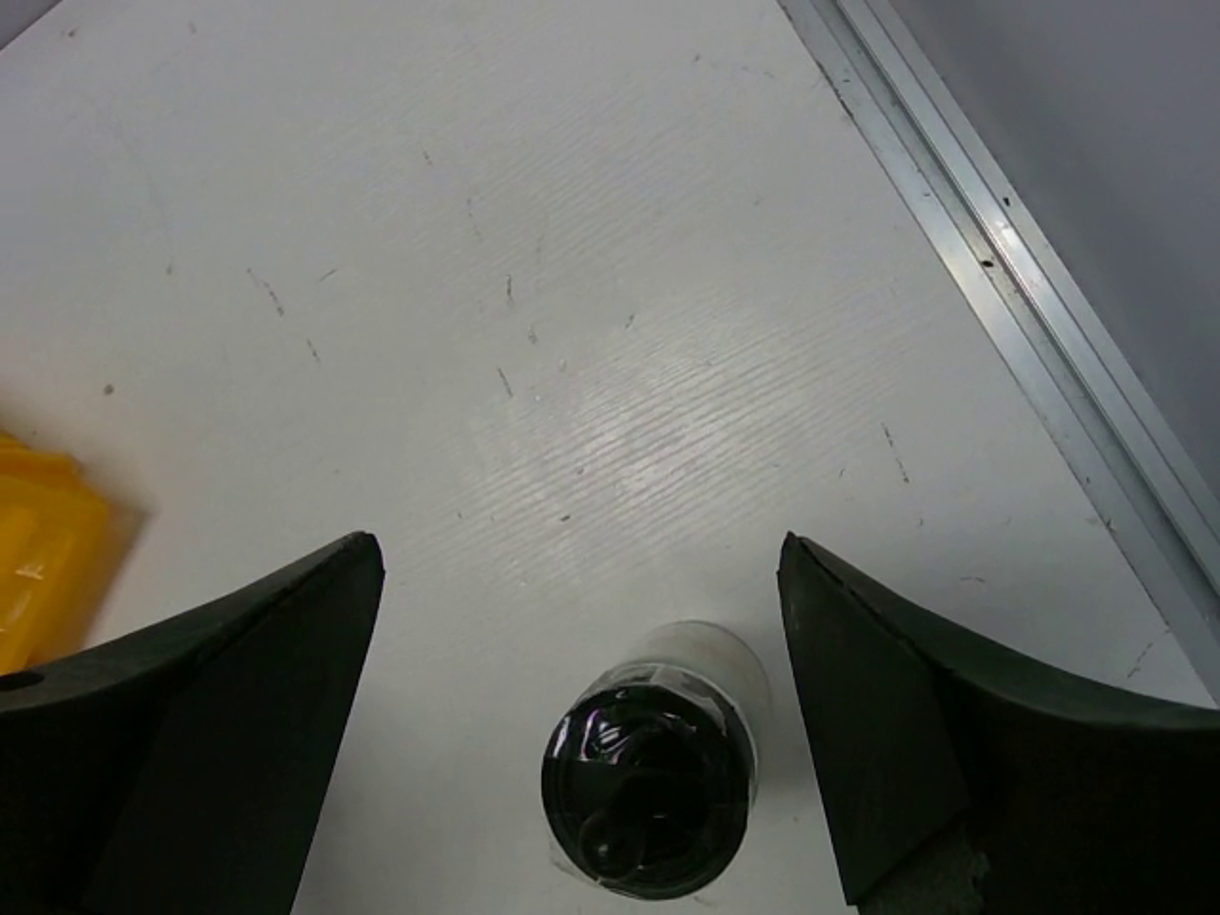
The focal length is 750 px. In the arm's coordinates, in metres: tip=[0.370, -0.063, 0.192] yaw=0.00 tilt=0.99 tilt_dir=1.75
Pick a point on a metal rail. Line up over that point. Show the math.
Metal rail: pixel (1011, 267)
Going straight down, the gripper lands at: (702, 541)
Error right in the picture ≈ 0.130 m
Error up in the picture ≈ 0.118 m
Picture right, in the arm's axes = (cos(yaw), sin(yaw)) = (cos(0.00), sin(0.00)) = (1.000, 0.000)
Picture up, in the arm's axes = (-sin(yaw), cos(yaw)) = (0.000, 1.000)
Move = error right × picture right + error up × picture up = 0.130 × (1.000, 0.000) + 0.118 × (0.000, 1.000) = (0.130, 0.118) m
Target = tip + move = (0.370, -0.063) + (0.130, 0.118) = (0.500, 0.055) m
Length of the move = √(0.130² + 0.118²) = 0.176 m
Lined up before moving (within 0.02 m)? 0.176 ≥ 0.02, so no
